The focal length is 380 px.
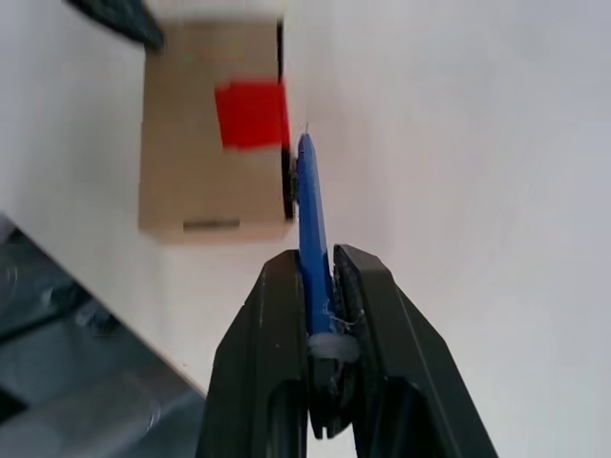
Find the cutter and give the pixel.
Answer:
(311, 205)

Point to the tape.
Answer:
[250, 114]

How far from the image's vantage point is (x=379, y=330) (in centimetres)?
6.3

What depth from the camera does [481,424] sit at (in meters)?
0.06

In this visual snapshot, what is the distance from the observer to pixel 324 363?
0.07m

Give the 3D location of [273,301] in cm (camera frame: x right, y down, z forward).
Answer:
(-0.5, 1.4, 7.0)

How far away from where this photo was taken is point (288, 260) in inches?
3.41

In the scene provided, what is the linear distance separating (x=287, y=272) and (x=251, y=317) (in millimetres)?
13

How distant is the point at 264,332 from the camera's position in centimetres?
6.3

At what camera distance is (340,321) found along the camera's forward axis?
7.2cm

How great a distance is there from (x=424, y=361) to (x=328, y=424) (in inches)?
0.80

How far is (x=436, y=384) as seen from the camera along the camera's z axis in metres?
0.06

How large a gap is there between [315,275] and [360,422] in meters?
0.03

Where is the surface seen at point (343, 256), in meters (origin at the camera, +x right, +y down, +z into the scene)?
(0.010, 0.006, 0.085)

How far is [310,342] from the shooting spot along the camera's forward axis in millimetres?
67

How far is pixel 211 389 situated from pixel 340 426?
24mm
